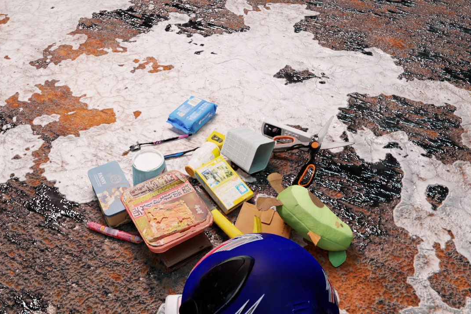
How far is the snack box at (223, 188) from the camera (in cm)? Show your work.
Edge pixels: (206, 163), (240, 204)
True size across the line of sight: about 13.9 cm
Apparent size = sqrt((240 - 206)^2 + (204 - 163)^2) = 53 px
Focal length: about 400 px
Distance = focal length * true size / apparent size = 400 * 13.9 / 53 = 104.9 cm
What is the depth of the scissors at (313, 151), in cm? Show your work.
Edge pixels: (292, 185), (345, 141)
True size across the line of sight: about 18.5 cm
Apparent size = sqrt((345 - 292)^2 + (185 - 141)^2) = 69 px
Distance = focal length * true size / apparent size = 400 * 18.5 / 69 = 107.2 cm
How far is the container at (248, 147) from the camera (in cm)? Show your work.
Edge pixels: (225, 138), (268, 160)
True size across the line of sight: about 13.3 cm
Apparent size = sqrt((268 - 225)^2 + (160 - 138)^2) = 48 px
Distance = focal length * true size / apparent size = 400 * 13.3 / 48 = 110.8 cm
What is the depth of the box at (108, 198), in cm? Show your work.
Edge pixels: (101, 165), (125, 223)
True size across the line of sight: about 16.1 cm
Apparent size = sqrt((125 - 101)^2 + (223 - 165)^2) = 63 px
Distance = focal length * true size / apparent size = 400 * 16.1 / 63 = 102.2 cm
